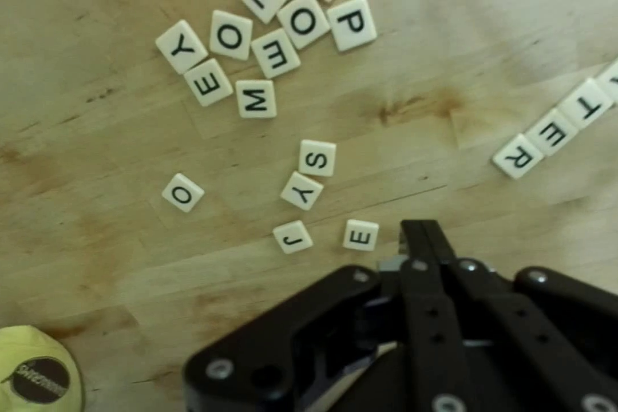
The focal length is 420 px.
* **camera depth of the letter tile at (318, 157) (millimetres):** 228
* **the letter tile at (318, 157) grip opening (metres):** 0.019
